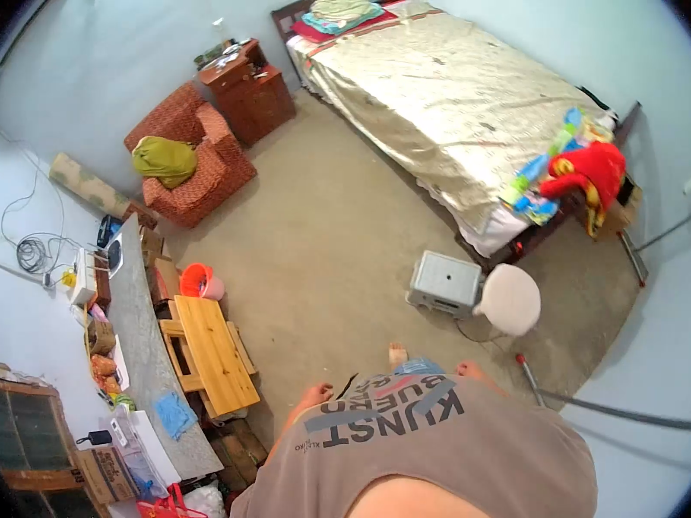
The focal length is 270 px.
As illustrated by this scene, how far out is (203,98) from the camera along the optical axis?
1.589m

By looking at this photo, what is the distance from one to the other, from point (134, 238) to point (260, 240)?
89.4 centimetres

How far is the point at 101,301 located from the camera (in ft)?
3.463

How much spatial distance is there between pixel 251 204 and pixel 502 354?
2010mm

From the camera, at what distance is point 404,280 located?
150.5 centimetres

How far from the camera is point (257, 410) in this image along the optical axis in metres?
1.348

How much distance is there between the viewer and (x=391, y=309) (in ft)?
4.742

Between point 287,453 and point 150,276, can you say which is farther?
point 150,276

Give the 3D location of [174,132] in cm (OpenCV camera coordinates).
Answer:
(-140.8, -104.2, 167.7)

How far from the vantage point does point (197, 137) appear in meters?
1.720

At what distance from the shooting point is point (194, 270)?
1.509 m

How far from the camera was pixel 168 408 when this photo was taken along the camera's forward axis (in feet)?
2.828

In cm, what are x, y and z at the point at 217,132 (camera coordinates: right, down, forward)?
(-87.0, -86.3, 151.8)

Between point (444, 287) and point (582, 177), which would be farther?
point (444, 287)

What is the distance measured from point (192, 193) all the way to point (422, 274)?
5.355 feet

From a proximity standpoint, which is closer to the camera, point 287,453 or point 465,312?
point 287,453

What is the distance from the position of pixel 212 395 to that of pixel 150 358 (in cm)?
35.8

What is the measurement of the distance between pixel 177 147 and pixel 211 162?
0.330 m

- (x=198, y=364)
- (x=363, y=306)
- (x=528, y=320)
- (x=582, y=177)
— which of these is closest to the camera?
(x=582, y=177)

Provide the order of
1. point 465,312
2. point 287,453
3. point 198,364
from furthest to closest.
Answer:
point 465,312, point 198,364, point 287,453

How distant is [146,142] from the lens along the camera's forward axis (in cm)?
144.9

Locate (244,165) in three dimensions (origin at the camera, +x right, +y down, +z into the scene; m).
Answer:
(-0.760, -0.700, 1.823)

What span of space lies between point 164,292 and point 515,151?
1941 millimetres
